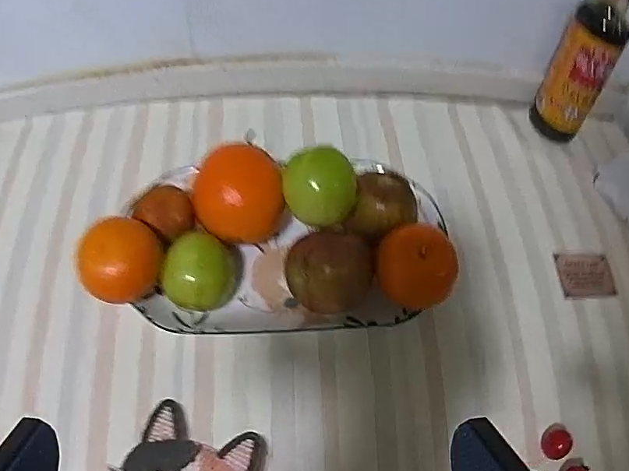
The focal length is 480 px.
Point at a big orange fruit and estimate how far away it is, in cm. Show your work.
Location: (238, 189)
Edges: (237, 142), (237, 242)
Size in pixels = 242 − 142 = 100 px
Actual size ≈ 7.8 cm
Depth = focal length × actual size ÷ size in pixels = 480 × 7.8 ÷ 100 = 37.4 cm
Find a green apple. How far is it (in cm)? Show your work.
Location: (320, 182)
Edges: (320, 145), (320, 226)
Size in pixels = 226 − 145 = 81 px
Actual size ≈ 5.9 cm
Depth = focal length × actual size ÷ size in pixels = 480 × 5.9 ÷ 81 = 35.0 cm
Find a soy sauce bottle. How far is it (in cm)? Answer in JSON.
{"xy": [593, 42], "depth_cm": 33.4}
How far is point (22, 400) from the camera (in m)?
0.354
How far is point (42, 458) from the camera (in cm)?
9.4
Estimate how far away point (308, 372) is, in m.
0.359
